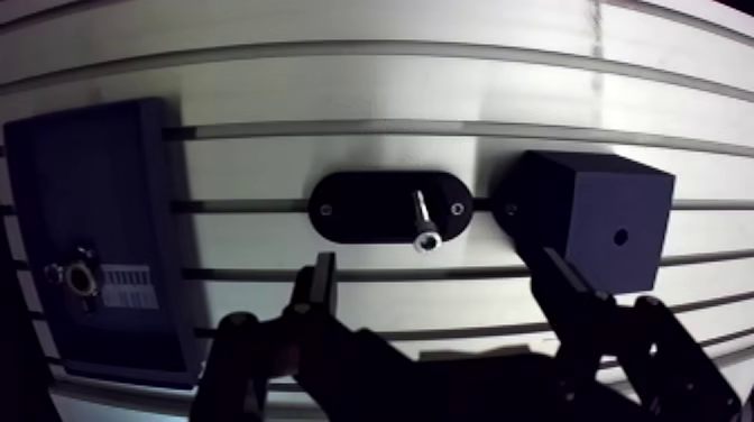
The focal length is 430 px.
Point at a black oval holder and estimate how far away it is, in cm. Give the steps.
Position in the image: (388, 208)
Opposite edges: (306, 211), (472, 211)
Apparent span = 472 - 306 = 166 px
Real span ≈ 10.5 cm
Distance from the camera = focal length · real span / apparent span = 430 · 10.5 / 166 = 27.2 cm
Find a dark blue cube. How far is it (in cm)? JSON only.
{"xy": [606, 219], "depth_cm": 20.8}
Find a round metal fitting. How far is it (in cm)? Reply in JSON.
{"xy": [77, 277], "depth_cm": 27.5}
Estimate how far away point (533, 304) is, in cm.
30.3
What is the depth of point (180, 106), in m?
0.26
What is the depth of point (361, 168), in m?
0.27
